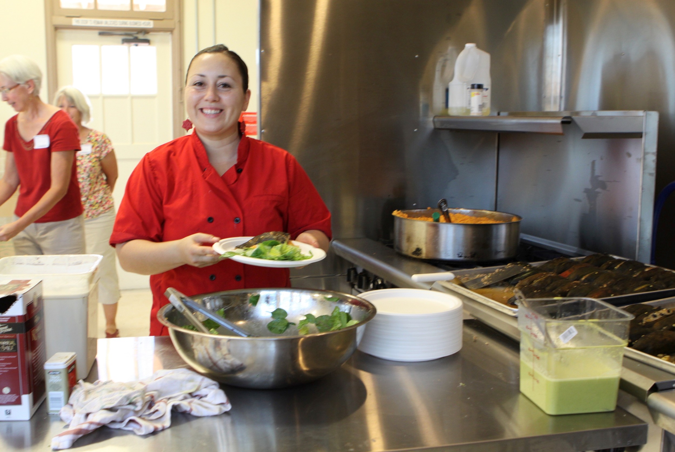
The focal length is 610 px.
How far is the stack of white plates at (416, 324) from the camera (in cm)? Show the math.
Edge pixels: (358, 345), (462, 345)
True size ≈ 23.6 cm
Size in the image = 462 − 358 = 104 px
Distance from the camera = focal length × true size ÷ size in the image = 610 × 23.6 ÷ 104 = 138.4 cm
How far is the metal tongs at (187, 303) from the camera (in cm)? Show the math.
Edge pixels: (166, 288), (248, 336)
True size ≈ 19.0 cm
Size in the image = √((248 − 166)² + (336 − 288)²) = 95 px
Distance from the camera = focal length × true size ÷ size in the image = 610 × 19.0 ÷ 95 = 122.0 cm
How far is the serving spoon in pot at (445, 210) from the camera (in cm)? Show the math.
Edge pixels: (441, 198), (446, 222)
True size ≈ 9.5 cm
Size in the image = √((446 − 441)² + (222 − 198)²) = 25 px
Distance from the camera = focal length × true size ÷ size in the image = 610 × 9.5 ÷ 25 = 231.8 cm
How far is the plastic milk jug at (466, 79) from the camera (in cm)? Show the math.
Edge pixels: (468, 43), (468, 115)
True size ≈ 33.2 cm
Size in the image = 115 − 43 = 72 px
Distance from the camera = focal length × true size ÷ size in the image = 610 × 33.2 ÷ 72 = 281.3 cm
